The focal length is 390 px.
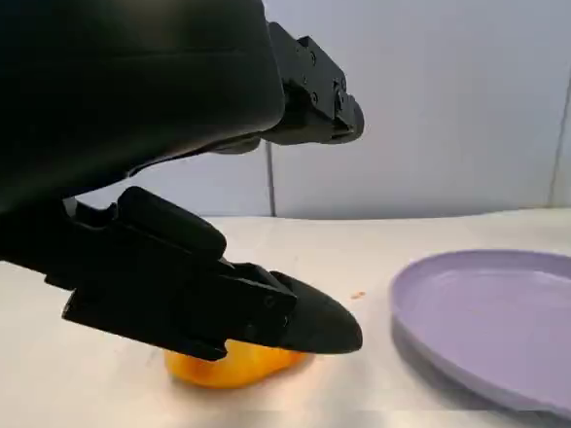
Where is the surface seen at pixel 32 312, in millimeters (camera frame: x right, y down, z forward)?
(-217, 85, 326)

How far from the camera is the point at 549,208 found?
1.578 ft

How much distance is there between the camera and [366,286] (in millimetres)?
329

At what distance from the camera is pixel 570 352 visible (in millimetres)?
227

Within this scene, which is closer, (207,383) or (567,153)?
(207,383)

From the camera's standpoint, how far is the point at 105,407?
0.708 ft

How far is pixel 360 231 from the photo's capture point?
44.6cm

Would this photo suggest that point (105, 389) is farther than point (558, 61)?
No

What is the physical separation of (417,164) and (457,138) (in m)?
0.057

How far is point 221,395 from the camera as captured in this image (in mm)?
219

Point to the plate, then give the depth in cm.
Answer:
(509, 325), 25.6 cm

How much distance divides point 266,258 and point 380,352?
0.590 feet

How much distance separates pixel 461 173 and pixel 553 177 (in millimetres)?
113

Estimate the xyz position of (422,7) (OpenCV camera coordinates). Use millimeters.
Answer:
(155, -235, 432)

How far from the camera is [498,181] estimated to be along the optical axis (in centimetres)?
48.0

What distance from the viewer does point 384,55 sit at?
1.483ft

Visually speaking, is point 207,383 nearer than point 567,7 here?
Yes

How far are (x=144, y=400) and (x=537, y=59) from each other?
0.516m
